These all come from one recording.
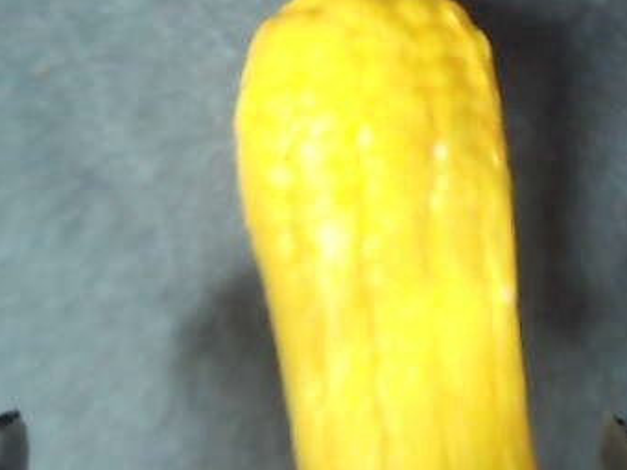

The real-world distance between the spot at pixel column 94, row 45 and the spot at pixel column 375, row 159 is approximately seven centimetres.
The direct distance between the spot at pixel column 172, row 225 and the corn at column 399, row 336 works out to six centimetres.
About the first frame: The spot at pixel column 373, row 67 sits eleven centimetres from the camera.
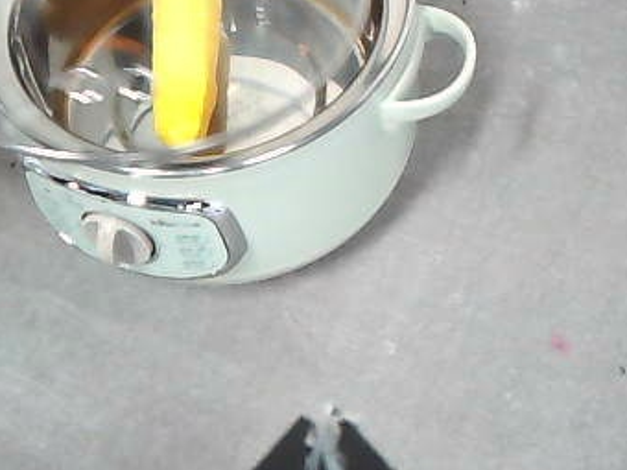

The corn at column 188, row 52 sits forty-eight centimetres from the camera.
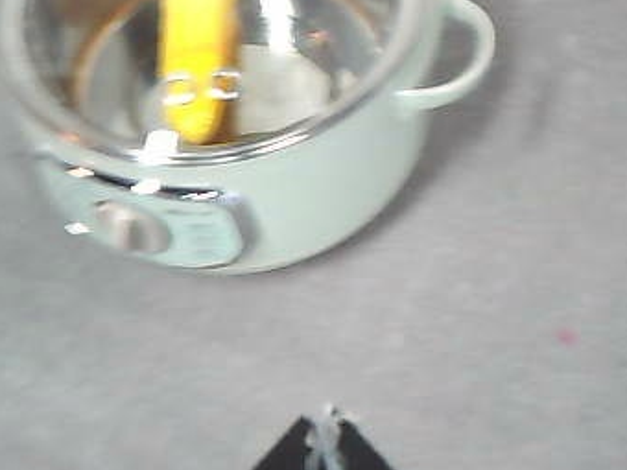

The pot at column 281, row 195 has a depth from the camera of forty-three centimetres.
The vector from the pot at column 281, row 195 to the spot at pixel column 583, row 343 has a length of twenty centimetres.
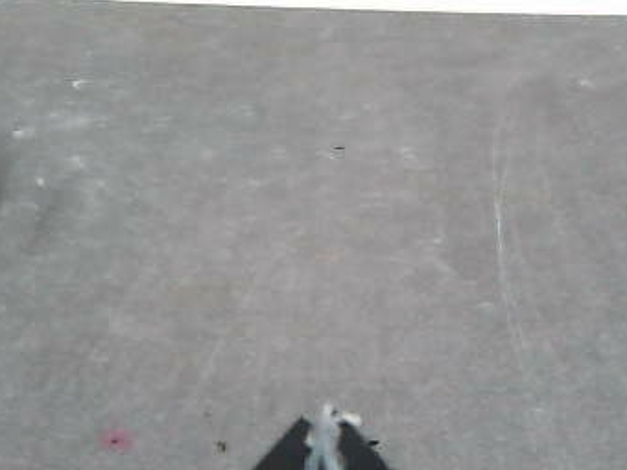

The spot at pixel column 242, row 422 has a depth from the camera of twenty-nine centimetres.
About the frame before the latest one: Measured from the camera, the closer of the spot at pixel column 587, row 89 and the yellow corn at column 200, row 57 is the yellow corn at column 200, row 57.
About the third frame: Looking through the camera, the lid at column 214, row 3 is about forty-seven centimetres away.
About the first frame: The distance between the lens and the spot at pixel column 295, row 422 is thirteen centimetres.
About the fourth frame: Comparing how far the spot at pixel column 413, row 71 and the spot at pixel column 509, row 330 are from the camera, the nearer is the spot at pixel column 509, row 330.
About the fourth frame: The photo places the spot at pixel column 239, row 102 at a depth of fifty-four centimetres.
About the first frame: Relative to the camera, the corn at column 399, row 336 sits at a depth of twelve centimetres.
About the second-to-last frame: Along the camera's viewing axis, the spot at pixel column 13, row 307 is fifty-one centimetres out.
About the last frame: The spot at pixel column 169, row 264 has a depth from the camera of thirty-eight centimetres.
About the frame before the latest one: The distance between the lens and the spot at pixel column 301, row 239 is forty-seven centimetres.
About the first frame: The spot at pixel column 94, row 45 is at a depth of sixteen centimetres.
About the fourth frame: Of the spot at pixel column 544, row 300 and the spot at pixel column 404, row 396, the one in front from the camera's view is the spot at pixel column 404, row 396.
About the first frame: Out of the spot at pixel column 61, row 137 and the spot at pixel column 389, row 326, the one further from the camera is the spot at pixel column 61, row 137.
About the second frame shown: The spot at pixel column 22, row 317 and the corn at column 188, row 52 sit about nineteen centimetres from each other.
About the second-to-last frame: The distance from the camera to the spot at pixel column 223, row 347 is forty-nine centimetres.
